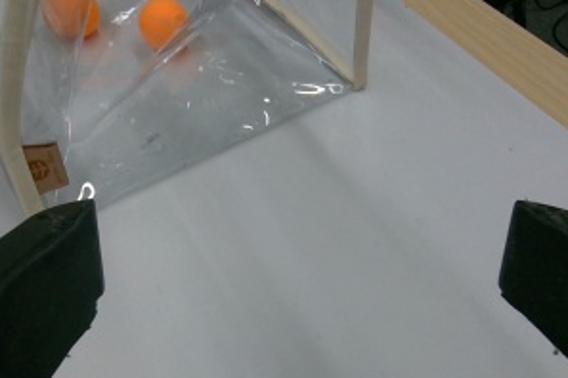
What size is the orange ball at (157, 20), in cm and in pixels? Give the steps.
Physical size ≈ 3.7 cm
Endpoints: (143, 35), (177, 2)
Apparent size = √((177 - 143)² + (35 - 2)²) = 47 px
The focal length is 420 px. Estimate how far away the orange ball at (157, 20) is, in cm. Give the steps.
Distance from the camera = focal length · physical size / apparent size = 420 · 3.7 / 47 = 33.1 cm
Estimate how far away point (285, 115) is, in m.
0.30
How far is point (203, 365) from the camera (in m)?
0.21
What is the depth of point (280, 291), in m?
0.23
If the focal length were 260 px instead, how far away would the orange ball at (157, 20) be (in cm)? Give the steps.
Distance from the camera = focal length · physical size / apparent size = 260 · 3.7 / 47 = 20.5 cm
